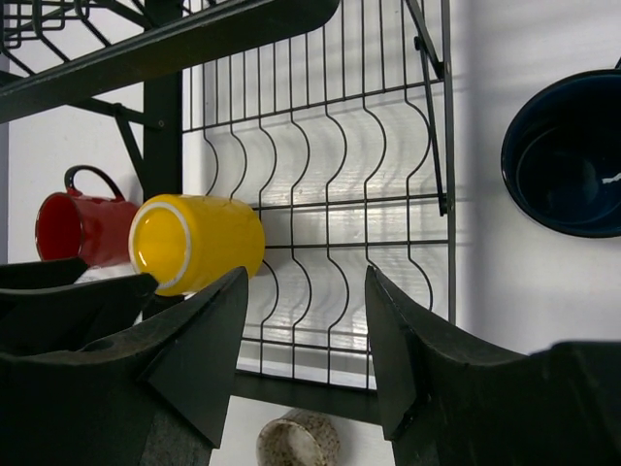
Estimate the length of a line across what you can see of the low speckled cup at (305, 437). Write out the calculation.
Actual size ≈ 7.3 cm
Endpoints: (258, 437), (338, 437)
Size in pixels = 338 − 258 = 80 px
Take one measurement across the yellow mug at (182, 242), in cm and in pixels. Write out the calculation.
Actual size ≈ 11.4 cm
Endpoints: (129, 251), (262, 229)
Size in pixels = √((262 − 129)² + (251 − 229)²) = 135 px
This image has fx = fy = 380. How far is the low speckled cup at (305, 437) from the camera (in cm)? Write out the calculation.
Distance from the camera = focal length × actual size / size in pixels = 380 × 7.3 / 80 = 34.7 cm
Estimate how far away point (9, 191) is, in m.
0.62
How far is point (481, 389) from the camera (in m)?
0.05
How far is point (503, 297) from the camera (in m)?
0.29
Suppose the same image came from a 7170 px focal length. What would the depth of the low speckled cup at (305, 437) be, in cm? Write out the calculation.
Distance from the camera = focal length × actual size / size in pixels = 7170 × 7.3 / 80 = 654.3 cm
